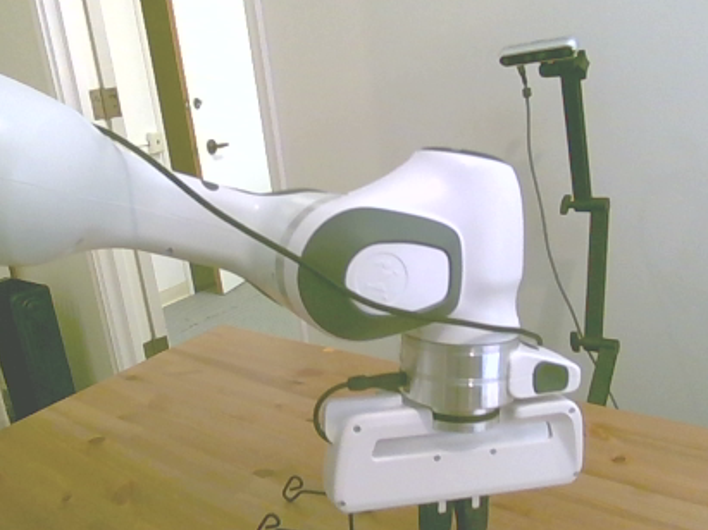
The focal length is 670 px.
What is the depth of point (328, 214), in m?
0.41
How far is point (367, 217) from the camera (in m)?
0.41
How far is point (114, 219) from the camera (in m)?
0.44
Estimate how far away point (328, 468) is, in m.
0.48
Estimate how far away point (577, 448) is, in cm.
50.4
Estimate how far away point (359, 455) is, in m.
0.47
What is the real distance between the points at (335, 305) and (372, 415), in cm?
10.5
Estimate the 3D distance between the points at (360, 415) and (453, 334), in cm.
8.5
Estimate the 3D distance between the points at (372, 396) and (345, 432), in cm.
3.4
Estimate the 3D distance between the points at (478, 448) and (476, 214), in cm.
17.5
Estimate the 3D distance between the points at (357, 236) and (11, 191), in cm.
19.0
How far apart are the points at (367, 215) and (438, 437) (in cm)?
18.0
